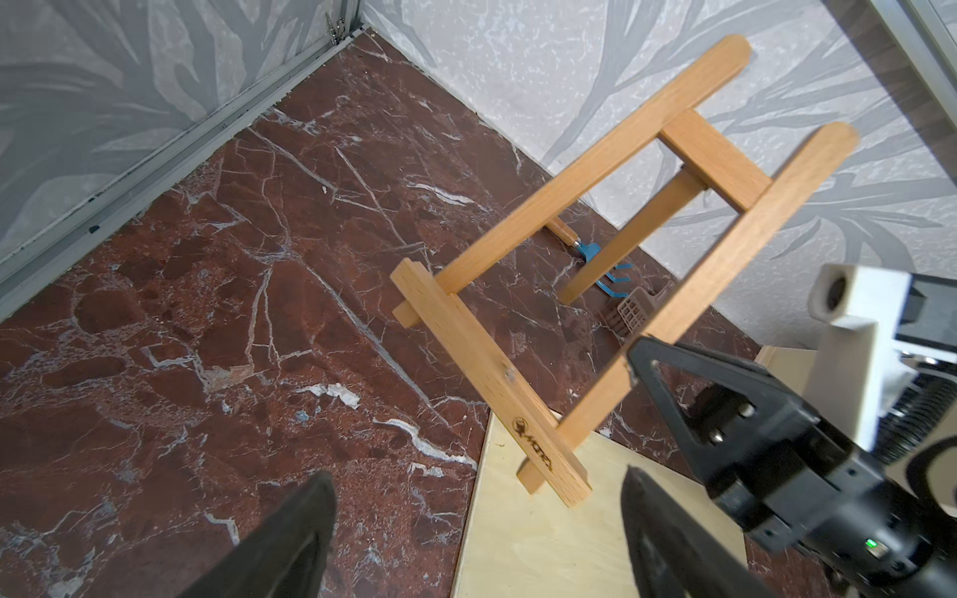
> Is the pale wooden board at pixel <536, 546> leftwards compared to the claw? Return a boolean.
False
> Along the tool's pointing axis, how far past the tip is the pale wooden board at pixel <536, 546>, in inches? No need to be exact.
Roughly 5 inches ahead of the tips.
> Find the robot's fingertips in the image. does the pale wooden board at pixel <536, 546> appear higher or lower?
In the image, the pale wooden board at pixel <536, 546> appears lower than the robot's fingertips.
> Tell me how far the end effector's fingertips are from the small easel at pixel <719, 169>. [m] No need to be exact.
The gap is 0.21 meters.
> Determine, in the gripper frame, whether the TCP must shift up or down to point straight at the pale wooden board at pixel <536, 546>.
Move the gripper down.
